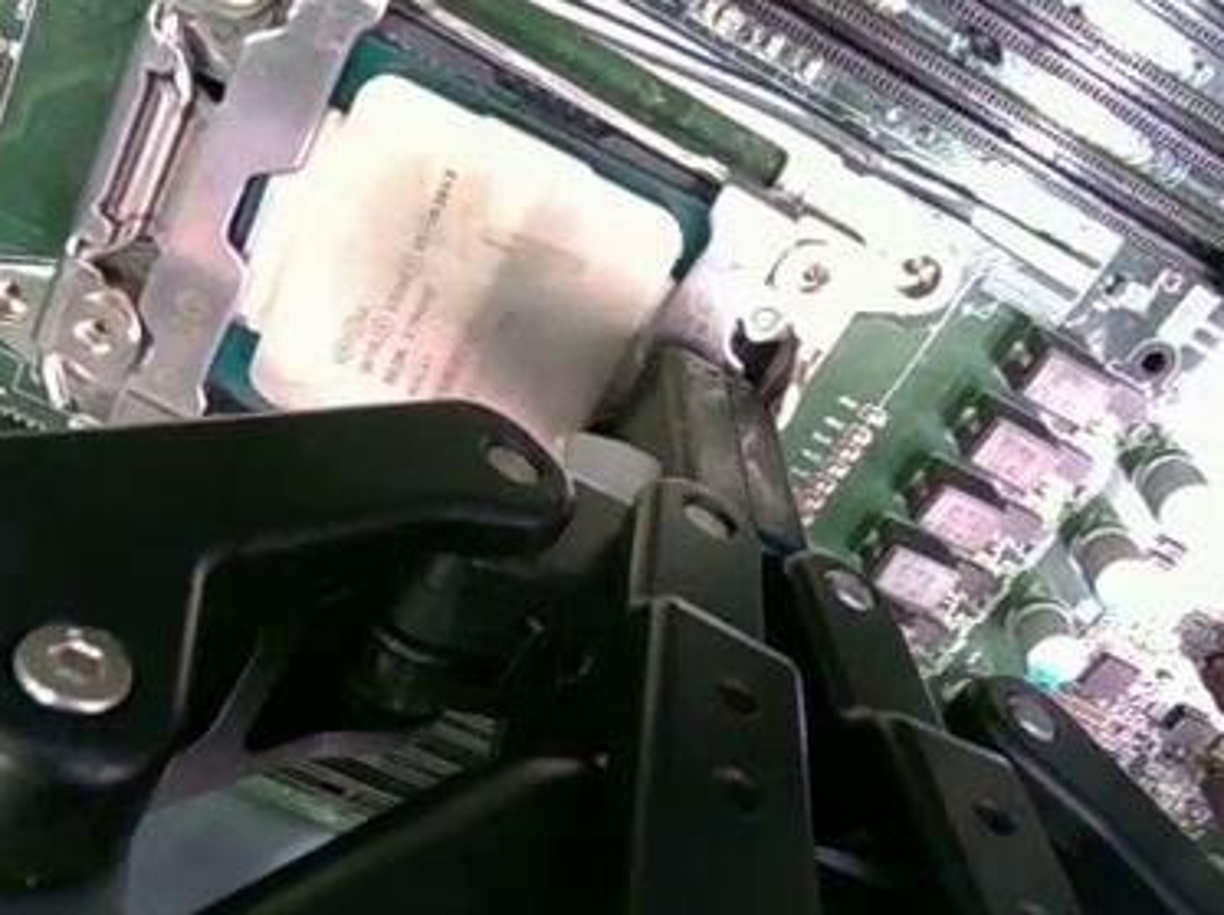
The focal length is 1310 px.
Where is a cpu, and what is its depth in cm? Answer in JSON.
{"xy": [457, 277], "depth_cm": 14.9}
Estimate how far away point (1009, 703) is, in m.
0.124
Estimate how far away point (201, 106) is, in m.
0.141
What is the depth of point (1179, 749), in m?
0.192
